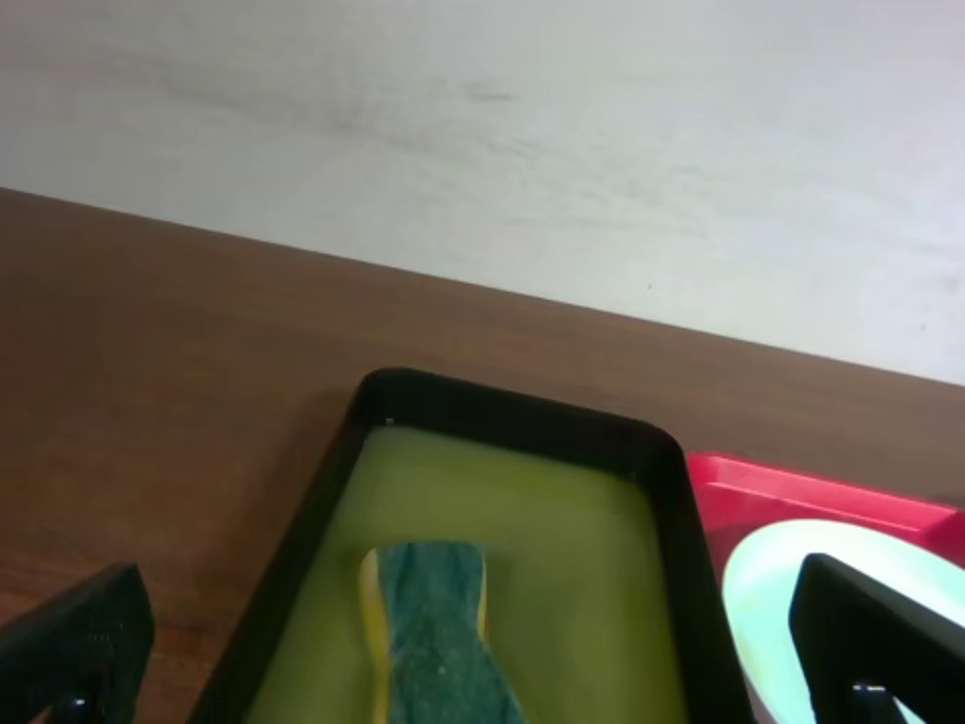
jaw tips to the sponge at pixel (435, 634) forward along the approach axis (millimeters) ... 119
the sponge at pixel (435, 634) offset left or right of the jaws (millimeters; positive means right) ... -17
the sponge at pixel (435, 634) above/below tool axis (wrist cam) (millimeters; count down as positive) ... +144
